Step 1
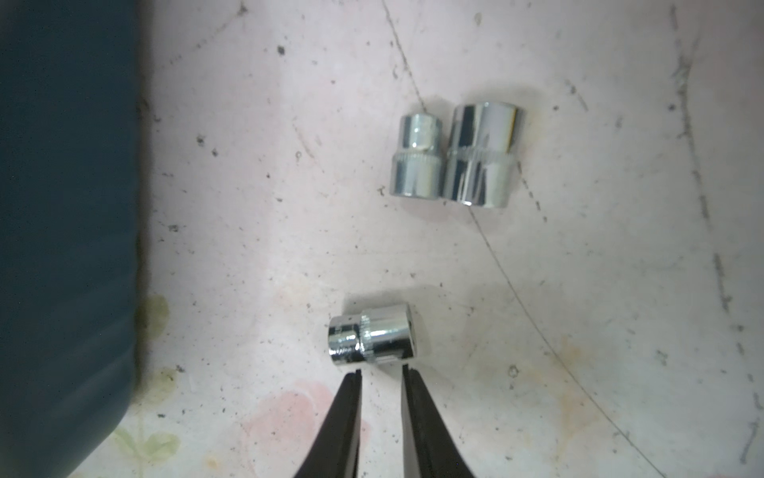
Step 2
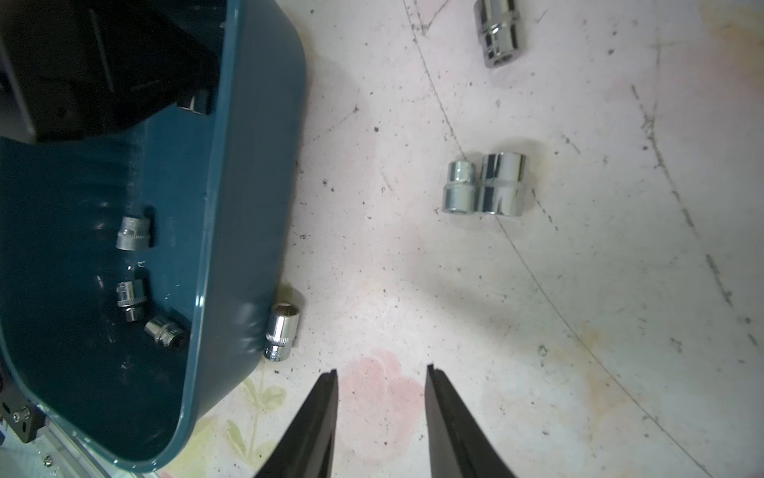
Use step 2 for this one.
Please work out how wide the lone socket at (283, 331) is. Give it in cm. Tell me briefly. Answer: About 1.8cm across.
